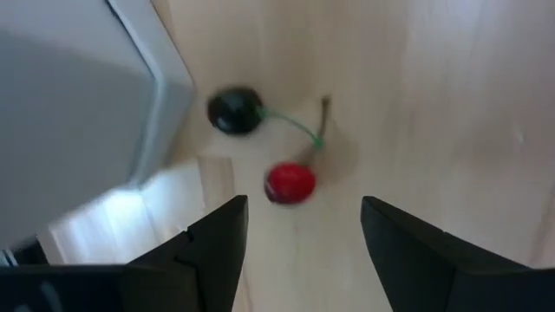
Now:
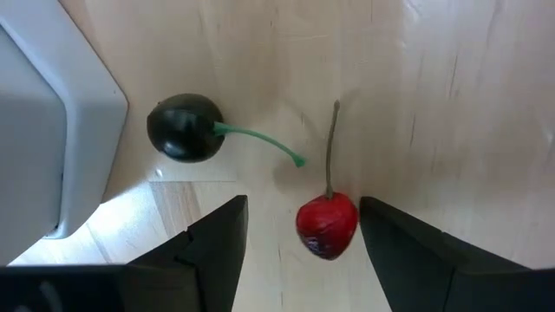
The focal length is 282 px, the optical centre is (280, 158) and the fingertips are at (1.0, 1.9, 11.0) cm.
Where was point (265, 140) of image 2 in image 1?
[294, 124]
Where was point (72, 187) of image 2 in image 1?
[149, 149]
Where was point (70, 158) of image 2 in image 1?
[152, 124]
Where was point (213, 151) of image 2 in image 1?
[253, 126]
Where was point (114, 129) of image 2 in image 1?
[182, 106]
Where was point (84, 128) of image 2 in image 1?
[165, 101]
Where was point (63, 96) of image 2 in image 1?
[156, 76]
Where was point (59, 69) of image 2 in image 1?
[154, 53]
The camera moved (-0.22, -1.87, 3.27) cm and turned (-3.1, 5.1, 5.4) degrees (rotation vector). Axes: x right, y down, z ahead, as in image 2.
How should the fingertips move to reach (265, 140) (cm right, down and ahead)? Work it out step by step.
In image 1: (294, 124)
Lens distortion: small
Corrected for the turn = (294, 124) rotated by (3.1, -5.1, -5.4) degrees = (265, 108)
Shift in y = 108 - 140 = -32 px
Pixels from centre = 108 - 158 = -50 px
Depth = (focal length * move down - pixels from centre * move ahead) / shift = (282 * (-1.87) - (-50) * 3.27) / (-32) = (-527.34 - (-163.5)) / (-32) = -363.84 / (-32) = 11.4 cm
Right of the camera = (x - centre x) * depth / focal length = (265 - 280) * 11.4 / 282 = -0.6 cm
Down from the camera = (y - centre y) * depth / focal length = (140 - 158) * 11.4 / 282 = -0.7 cm
Offset = (right, down, depth) - fingertips = (-0.6, -0.7, 11.4) - (1.0, 1.9, 11.0) = (-1.6, -2.6, 0.4) cm
Between the fingers? no
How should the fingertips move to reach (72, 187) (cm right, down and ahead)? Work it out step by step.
In image 1: (149, 149)
Lens distortion: small
Corrected for the turn = (149, 149) rotated by (3.1, -5.1, -5.4) degrees = (116, 147)
Shift in x = 116 - 72 = 44 px
Pixels from centre = 116 - 280 = -164 px
Depth = (focal length * move right - pixels from centre * move ahead) / shift = (282 * (-0.22) - (-164) * 3.27) / 44 = (-62.04 - (-536.28)) / 44 = 474.24 / 44 = 10.8 cm
Right of the camera = (x - centre x) * depth / focal length = (72 - 280) * 10.8 / 282 = -8.0 cm
Down from the camera = (y - centre y) * depth / focal length = (187 - 158) * 10.8 / 282 = 1.1 cm
Offset = (right, down, depth) - fingertips = (-8.0, 1.1, 10.8) - (1.0, 1.9, 11.0) = (-9.0, -0.8, -0.2) cm
Between the fingers? no
